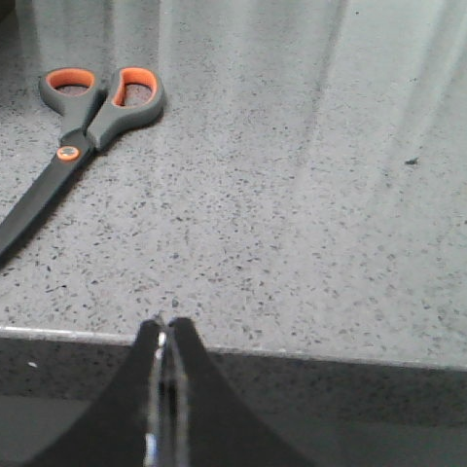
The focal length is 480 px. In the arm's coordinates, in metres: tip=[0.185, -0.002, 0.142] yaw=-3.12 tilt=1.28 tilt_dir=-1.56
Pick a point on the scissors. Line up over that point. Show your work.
Scissors: pixel (96, 119)
Where the gripper would land: (168, 433)
Error right in the picture ≈ -0.036 m
Error up in the picture ≈ 0.178 m
Picture right, in the arm's axes = (cos(yaw), sin(yaw)) = (cos(-3.12), sin(-3.12)) = (-1.000, -0.022)
Picture up, in the arm's axes = (-sin(yaw), cos(yaw)) = (0.022, -1.000)
Move = error right × picture right + error up × picture up = -0.036 × (-1.000, -0.022) + 0.178 × (0.022, -1.000) = (0.040, -0.177) m
New position = tip + move = (0.185, -0.002) + (0.040, -0.177) = (0.225, -0.179) m
Length of the move = √(0.040² + (-0.177)²) = 0.181 m
Lined up already (within 0.02 m)? 0.181 ≥ 0.02, so no
